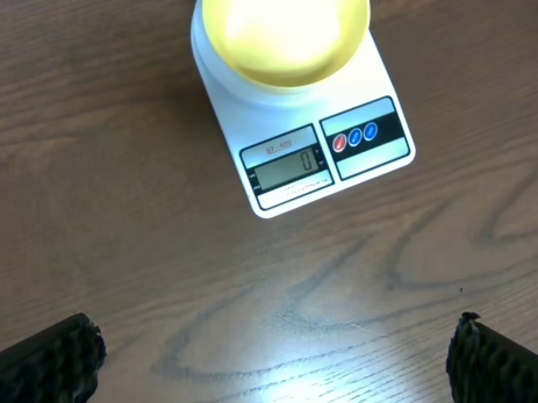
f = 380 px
Q1. Identify whether the white scale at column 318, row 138 is left or right of the gripper in the image.
A1. right

Q2. How far to the left or right of where the gripper is pointing is the pale yellow bowl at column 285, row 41?
A2. 0.2 in right

Q3. How far is the pale yellow bowl from me, looking through this camera?
A3. approximately 12.0 in

Q4. how far in front of the tool tip is the white scale, along the approach
A4. approximately 9.6 in

